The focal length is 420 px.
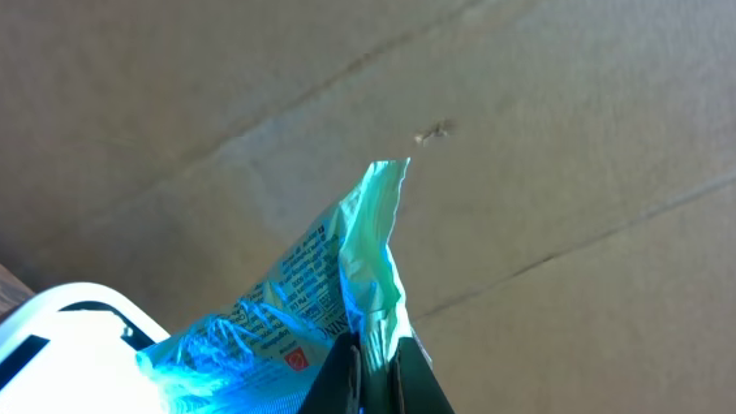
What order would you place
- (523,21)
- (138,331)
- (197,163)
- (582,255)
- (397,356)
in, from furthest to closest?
1. (582,255)
2. (197,163)
3. (523,21)
4. (138,331)
5. (397,356)

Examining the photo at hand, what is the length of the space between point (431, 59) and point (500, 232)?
0.098 metres

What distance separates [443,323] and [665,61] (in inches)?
6.91

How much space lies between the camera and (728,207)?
0.221m

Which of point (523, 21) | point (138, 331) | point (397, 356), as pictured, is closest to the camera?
point (397, 356)

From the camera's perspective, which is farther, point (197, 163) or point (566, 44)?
point (197, 163)

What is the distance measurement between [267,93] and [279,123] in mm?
14

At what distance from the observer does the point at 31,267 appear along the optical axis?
22.5cm

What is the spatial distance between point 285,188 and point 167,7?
93 millimetres

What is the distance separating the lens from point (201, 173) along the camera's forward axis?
209 mm

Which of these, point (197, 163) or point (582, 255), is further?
point (582, 255)

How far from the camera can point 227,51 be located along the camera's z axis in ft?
0.613

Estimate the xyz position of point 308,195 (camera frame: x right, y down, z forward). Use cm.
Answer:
(-3.0, -0.6, 21.4)

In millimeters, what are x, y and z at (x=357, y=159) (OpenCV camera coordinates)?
(-5, -23, 207)

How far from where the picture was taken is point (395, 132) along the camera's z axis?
20.2 cm

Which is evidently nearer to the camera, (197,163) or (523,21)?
(523,21)

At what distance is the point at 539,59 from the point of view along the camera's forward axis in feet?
0.619

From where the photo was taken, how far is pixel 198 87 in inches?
7.60

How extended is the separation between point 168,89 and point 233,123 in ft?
0.103

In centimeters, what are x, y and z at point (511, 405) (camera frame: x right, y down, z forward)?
(9.5, 13.1, 27.6)

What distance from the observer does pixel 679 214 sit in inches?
8.74

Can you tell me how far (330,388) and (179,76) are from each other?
170 millimetres

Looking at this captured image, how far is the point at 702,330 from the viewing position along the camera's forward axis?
255 millimetres
